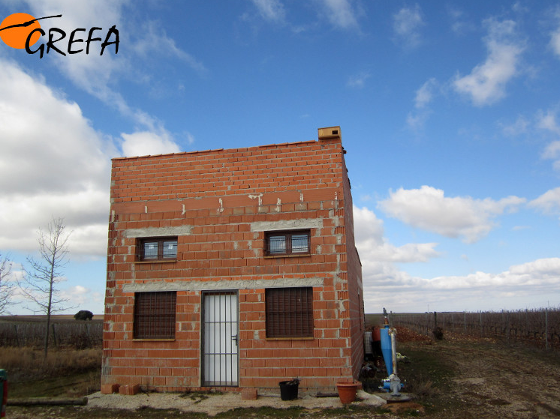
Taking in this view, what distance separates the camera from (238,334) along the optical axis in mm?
9957

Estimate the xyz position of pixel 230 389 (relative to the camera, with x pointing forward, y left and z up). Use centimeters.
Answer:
(980, 115, -415)

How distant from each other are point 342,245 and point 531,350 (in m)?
15.7

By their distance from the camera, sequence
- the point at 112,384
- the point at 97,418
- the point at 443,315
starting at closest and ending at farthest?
the point at 97,418 < the point at 112,384 < the point at 443,315

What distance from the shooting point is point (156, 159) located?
11.2 m

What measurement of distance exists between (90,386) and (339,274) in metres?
7.30

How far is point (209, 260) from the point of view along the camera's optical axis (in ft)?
34.0

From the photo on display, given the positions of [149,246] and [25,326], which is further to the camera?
[25,326]

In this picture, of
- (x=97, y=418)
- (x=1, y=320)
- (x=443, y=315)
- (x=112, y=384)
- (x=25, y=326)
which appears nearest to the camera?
(x=97, y=418)

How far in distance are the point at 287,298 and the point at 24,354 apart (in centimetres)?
1544

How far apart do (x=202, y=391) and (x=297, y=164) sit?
5.81m

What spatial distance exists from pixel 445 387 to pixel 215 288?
21.8 feet

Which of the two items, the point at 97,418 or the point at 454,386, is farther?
the point at 454,386

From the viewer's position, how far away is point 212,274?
33.8 ft

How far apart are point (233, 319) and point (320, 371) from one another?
91.9 inches

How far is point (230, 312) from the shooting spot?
10219mm

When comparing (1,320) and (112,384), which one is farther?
(1,320)

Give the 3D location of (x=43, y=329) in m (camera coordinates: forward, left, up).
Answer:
(27.25, 15.16, -7.71)

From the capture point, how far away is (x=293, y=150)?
1058 centimetres

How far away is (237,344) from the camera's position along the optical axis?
1000cm

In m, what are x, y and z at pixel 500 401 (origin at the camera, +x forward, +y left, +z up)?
(9.62, -4.96, -4.33)

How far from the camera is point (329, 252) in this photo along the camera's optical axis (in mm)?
9934

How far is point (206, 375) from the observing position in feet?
33.0
